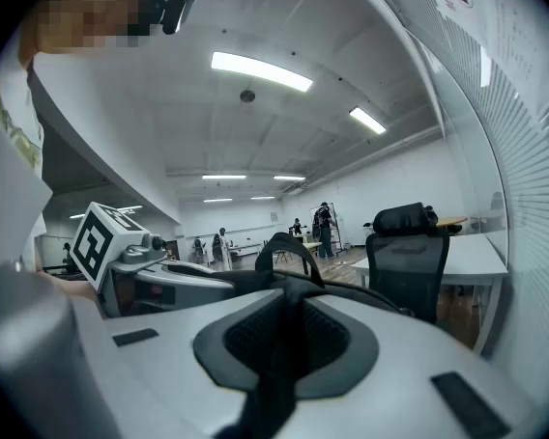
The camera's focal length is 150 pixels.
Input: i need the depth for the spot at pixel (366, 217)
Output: I'd estimate 155.8 inches.
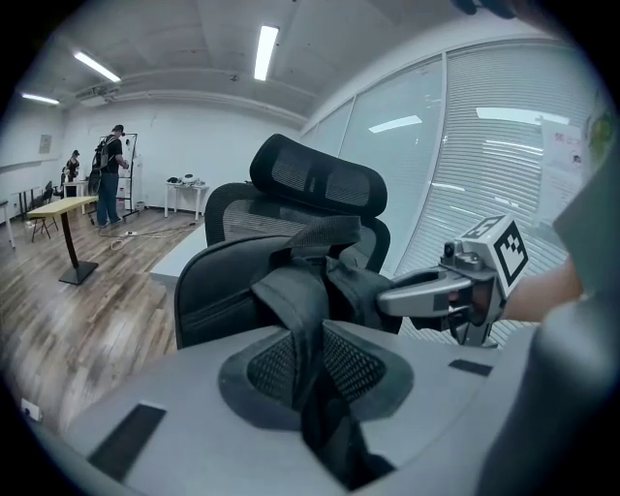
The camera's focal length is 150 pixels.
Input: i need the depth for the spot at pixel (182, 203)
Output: I'd estimate 106.7 inches.
